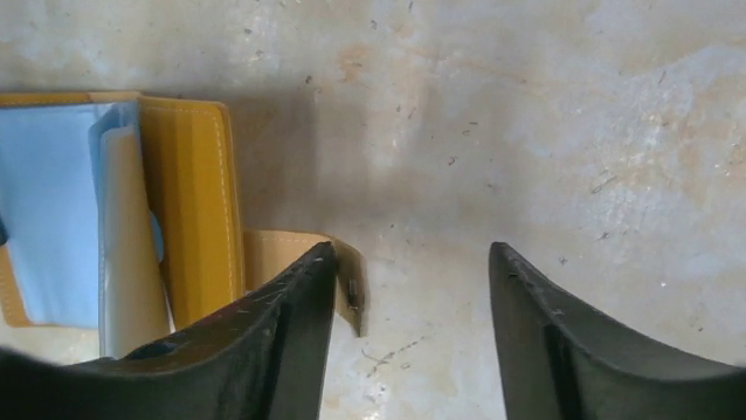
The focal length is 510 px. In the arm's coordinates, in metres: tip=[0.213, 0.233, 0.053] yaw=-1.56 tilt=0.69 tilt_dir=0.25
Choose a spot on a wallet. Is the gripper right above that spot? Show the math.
Wallet: at (117, 266)
Going straight down, the gripper lands at: (436, 213)
Offset right in the picture ≈ -0.106 m
Offset up in the picture ≈ -0.015 m
Picture right, in the arm's axes = (cos(yaw), sin(yaw)) = (cos(-1.56), sin(-1.56)) = (0.011, -1.000)
Picture up, in the arm's axes = (-sin(yaw), cos(yaw)) = (1.000, 0.011)
Move = offset right * picture right + offset up * picture up = -0.106 * (0.011, -1.000) + (-0.015) * (1.000, 0.011) = (-0.016, 0.106) m
Goal = tip + move = (0.213, 0.233) + (-0.016, 0.106) = (0.197, 0.339) m
Distance to move = sqrt((-0.016)^2 + 0.106^2) = 0.107 m
Lined up (within 0.02 m)? 0.107 >= 0.02, so no
